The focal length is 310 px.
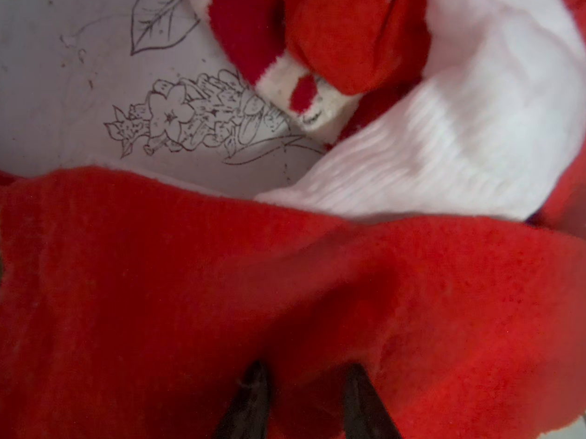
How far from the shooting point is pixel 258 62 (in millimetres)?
100

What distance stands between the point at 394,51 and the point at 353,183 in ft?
0.122

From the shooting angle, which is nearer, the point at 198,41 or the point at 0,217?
the point at 0,217

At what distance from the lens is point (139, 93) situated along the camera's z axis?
12.3cm

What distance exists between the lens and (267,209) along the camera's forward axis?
0.082m

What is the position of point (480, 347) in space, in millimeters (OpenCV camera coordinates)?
(60, 38, 99)

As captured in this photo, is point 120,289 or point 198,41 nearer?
point 120,289

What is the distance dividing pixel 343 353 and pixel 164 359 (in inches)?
1.85

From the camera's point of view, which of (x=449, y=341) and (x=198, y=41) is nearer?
(x=449, y=341)

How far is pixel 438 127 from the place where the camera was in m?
0.075

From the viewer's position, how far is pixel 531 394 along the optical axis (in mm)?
109

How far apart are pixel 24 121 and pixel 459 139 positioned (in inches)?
6.36

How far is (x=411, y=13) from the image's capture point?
0.263 ft

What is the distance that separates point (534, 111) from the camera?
0.233 feet

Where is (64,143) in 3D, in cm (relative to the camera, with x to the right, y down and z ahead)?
(-9.2, -3.0, 13.1)

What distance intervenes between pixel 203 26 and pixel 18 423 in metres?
0.128

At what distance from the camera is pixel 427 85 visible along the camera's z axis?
7.5 cm

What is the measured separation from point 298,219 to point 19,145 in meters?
0.128

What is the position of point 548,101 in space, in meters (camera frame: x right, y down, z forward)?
(0.062, -0.027, 0.071)

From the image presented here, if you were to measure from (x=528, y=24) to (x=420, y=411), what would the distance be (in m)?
0.106

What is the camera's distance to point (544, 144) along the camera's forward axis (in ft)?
0.251
